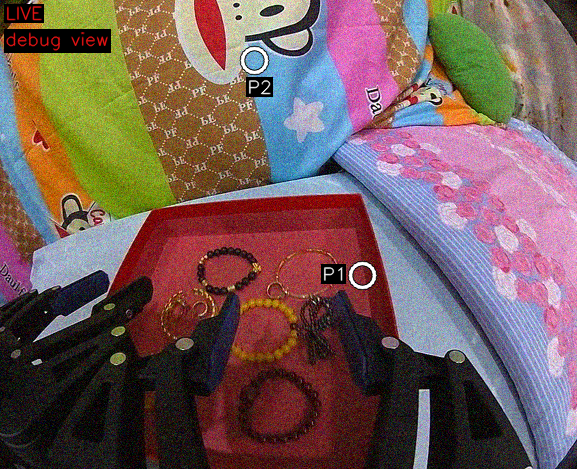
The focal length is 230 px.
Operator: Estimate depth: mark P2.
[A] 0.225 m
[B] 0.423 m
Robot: A
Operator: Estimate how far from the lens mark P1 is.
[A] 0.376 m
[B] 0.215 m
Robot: B
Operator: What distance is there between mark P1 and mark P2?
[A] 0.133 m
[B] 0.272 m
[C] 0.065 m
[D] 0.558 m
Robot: B
